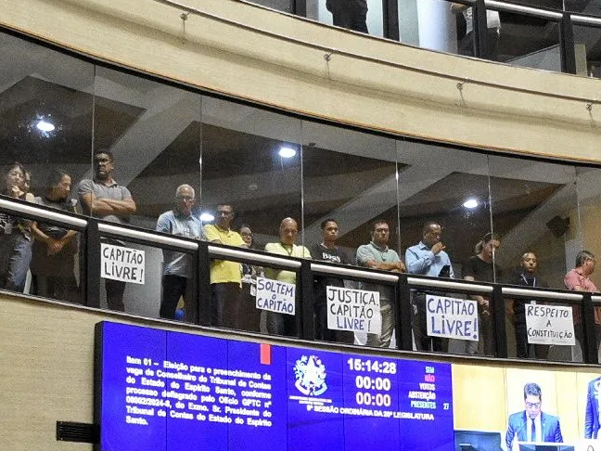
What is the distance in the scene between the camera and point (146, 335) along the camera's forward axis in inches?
401

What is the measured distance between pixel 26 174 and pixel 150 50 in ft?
5.34

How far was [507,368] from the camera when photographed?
1226 cm

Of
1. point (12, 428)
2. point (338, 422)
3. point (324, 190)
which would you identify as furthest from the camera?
point (324, 190)

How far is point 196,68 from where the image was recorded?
12.0 meters

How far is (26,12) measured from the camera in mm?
10910

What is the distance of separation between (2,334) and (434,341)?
14.6 feet

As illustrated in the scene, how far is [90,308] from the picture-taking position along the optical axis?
10.1 meters

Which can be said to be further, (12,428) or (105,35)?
(105,35)

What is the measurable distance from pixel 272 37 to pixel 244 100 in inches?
29.0

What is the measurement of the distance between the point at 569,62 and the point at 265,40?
163 inches

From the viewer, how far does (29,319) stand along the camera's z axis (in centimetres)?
963

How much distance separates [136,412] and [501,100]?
5.84 meters

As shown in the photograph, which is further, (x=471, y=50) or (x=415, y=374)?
(x=471, y=50)

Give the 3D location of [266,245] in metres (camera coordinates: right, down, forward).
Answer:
(-0.33, 0.19, 12.32)

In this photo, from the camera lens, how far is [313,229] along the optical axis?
13110mm

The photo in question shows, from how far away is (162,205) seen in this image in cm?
1202

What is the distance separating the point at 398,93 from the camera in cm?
1326

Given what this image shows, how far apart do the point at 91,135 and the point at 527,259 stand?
16.2ft

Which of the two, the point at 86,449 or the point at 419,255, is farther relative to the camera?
the point at 419,255

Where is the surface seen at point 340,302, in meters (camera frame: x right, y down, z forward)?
(0.38, 0.72, 11.81)

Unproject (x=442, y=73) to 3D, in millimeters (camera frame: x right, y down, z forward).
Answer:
(1519, -1619, 13530)

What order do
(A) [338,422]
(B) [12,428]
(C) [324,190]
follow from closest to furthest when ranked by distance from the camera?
(B) [12,428], (A) [338,422], (C) [324,190]
